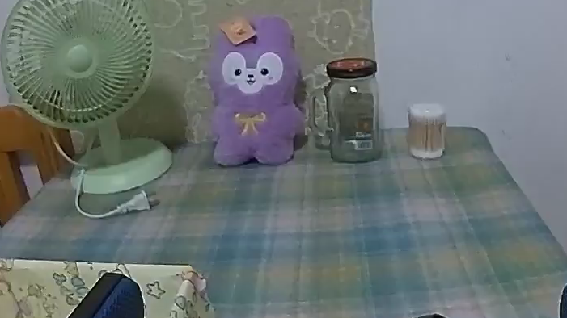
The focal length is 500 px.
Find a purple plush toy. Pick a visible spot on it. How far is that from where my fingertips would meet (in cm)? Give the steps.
Where the fingertips would meet: at (356, 273), depth ≈ 12.9 cm
Purple plush toy: at (255, 77), depth ≈ 71.8 cm
Ahead = object depth − fingertip depth = 71.8 − 12.9 = 58.9 cm
Right of the fingertips ≈ -14.3 cm
Down from the fingertips ≈ -12.3 cm
Distance = √(ahead² + right² + down²) = √(58.9² + (-14.3)² + (-12.3)²) = 61.8 cm
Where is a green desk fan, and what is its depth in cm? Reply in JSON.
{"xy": [75, 40], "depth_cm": 55.6}
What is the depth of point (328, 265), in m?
0.503
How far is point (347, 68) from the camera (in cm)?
70.4
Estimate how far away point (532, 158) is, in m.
0.864
